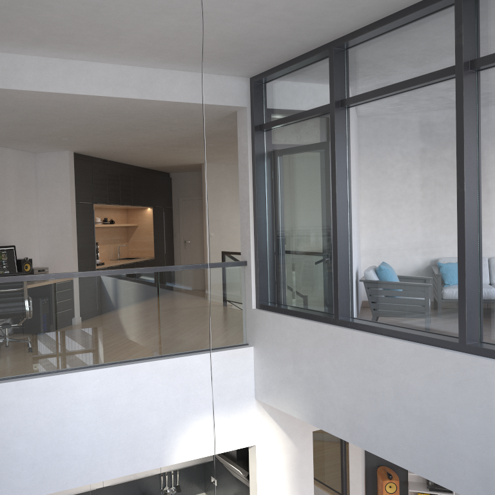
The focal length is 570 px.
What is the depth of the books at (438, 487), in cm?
844.3
